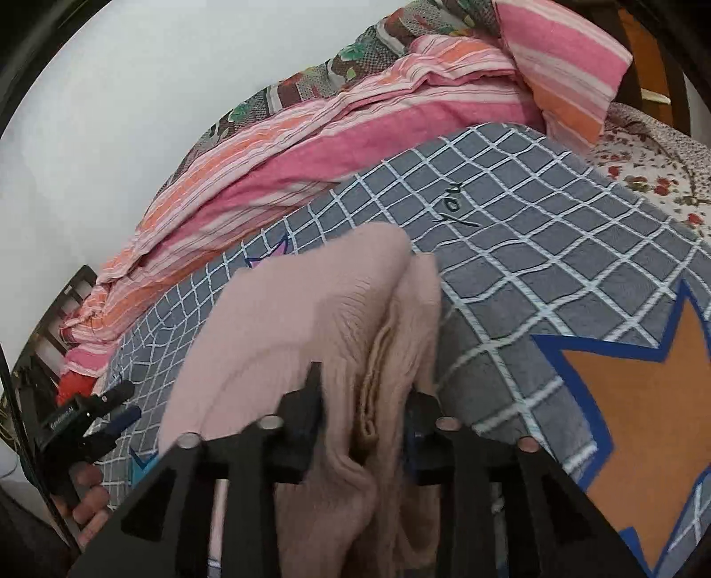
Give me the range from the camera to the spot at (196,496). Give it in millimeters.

Approx. 49 mm

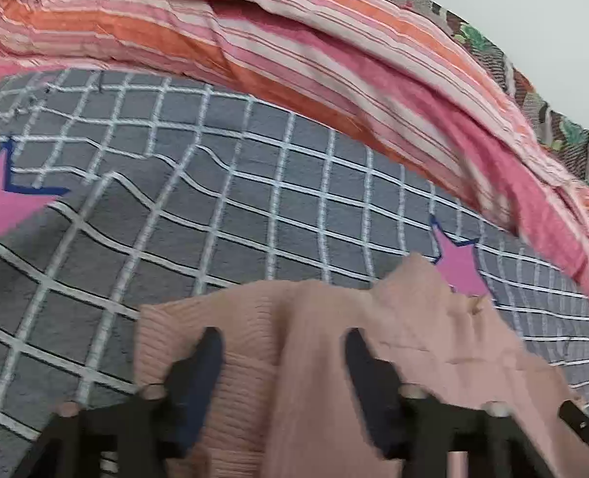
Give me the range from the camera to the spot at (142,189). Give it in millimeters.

Approx. 179 mm

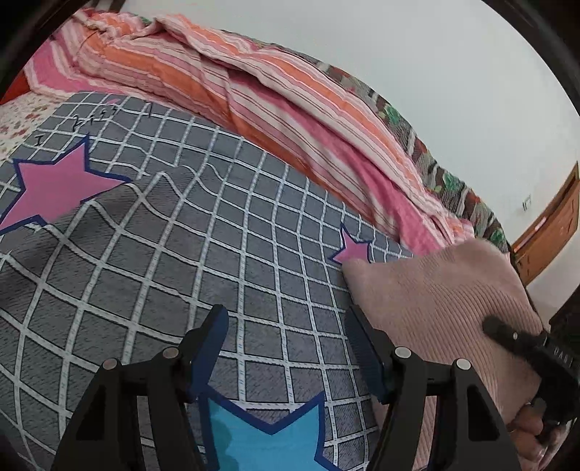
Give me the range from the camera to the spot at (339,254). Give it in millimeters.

Approx. 357 mm

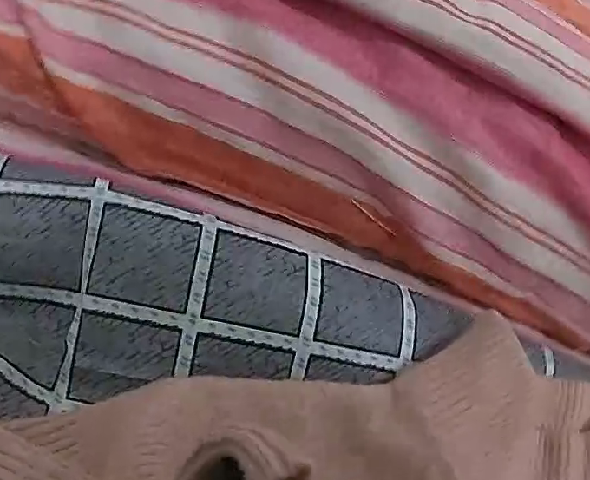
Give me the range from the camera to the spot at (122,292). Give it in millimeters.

Approx. 180 mm

